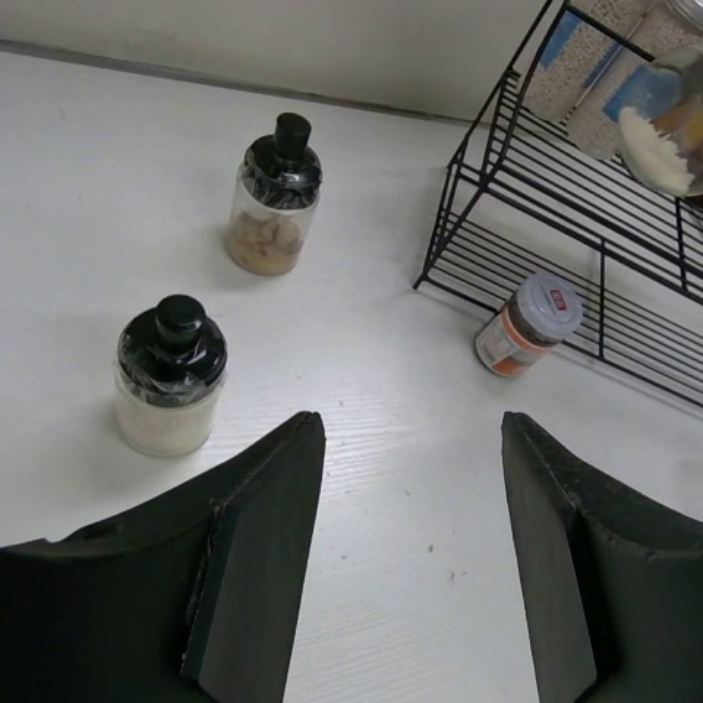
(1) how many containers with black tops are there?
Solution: there are two containers with black tops.
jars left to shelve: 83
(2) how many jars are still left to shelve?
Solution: there are 83 jars left to shelve.
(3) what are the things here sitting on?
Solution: a white tabletop by a wall
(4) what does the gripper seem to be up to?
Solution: it looks like it's moving jars on or off the wire rack, though nothing is in its grip right now.
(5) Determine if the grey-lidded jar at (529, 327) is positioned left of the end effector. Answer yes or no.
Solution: No.
